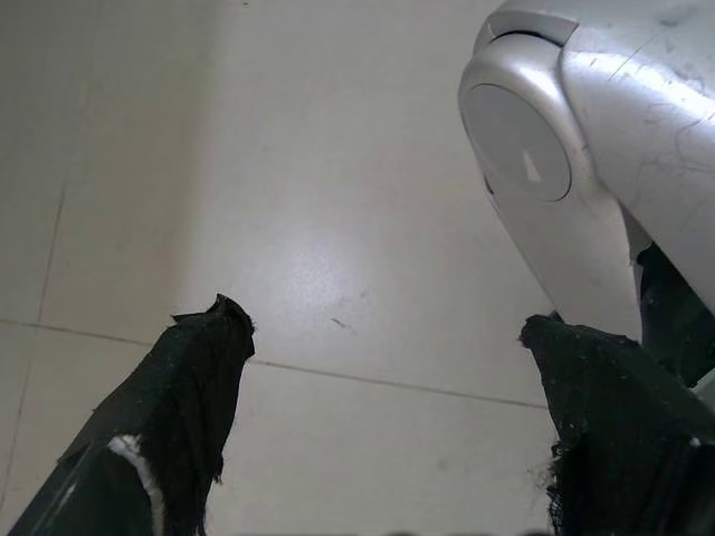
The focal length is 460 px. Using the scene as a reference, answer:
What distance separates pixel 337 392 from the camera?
1.677ft

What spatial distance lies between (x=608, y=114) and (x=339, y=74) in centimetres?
46.1

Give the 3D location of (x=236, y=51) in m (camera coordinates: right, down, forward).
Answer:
(-0.162, -0.282, 0.588)

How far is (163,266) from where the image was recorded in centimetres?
57.2

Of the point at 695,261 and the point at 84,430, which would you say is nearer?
the point at 84,430

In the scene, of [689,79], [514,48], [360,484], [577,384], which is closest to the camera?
[577,384]

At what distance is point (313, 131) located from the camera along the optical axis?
554 millimetres

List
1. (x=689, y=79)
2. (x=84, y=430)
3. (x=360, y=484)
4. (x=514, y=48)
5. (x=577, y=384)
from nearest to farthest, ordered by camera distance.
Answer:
1. (x=84, y=430)
2. (x=577, y=384)
3. (x=689, y=79)
4. (x=514, y=48)
5. (x=360, y=484)

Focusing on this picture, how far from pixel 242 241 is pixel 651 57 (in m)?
0.481

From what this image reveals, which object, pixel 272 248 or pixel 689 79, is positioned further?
pixel 272 248

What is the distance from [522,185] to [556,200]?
2.1 cm

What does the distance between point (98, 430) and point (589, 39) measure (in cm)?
17.0

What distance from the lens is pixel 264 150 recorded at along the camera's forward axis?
565 mm

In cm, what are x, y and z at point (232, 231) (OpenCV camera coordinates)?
(-15.7, -4.5, 56.1)

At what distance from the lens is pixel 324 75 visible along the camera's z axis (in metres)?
0.559

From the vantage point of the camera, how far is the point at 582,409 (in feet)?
0.262

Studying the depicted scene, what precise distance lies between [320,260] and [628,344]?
1.538 ft

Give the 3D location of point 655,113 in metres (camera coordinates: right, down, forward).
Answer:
(0.090, -0.047, 0.138)

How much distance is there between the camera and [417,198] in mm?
527

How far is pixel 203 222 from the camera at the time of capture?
56.9cm

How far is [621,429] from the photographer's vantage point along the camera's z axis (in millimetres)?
69

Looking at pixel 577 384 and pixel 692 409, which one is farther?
pixel 577 384

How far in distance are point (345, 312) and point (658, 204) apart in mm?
400
